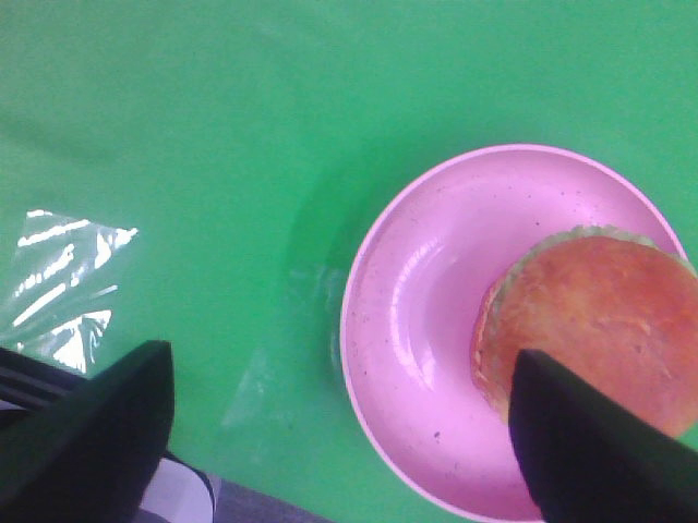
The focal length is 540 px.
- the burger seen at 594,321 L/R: Right.
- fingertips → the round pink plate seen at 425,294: 203 mm.
